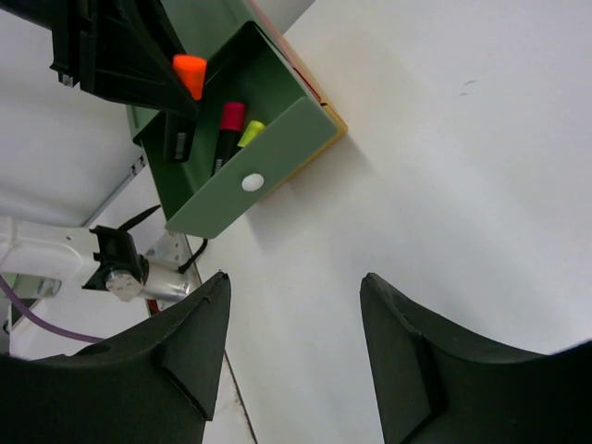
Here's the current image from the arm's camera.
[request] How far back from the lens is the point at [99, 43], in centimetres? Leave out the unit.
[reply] 24.8
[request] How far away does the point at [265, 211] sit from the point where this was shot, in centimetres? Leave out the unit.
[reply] 56.3
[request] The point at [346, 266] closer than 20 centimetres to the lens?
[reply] no
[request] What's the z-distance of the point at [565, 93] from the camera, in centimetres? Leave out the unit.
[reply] 38.0
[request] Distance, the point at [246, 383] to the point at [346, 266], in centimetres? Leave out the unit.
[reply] 21.0
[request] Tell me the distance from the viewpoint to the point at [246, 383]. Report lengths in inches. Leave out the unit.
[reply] 19.3
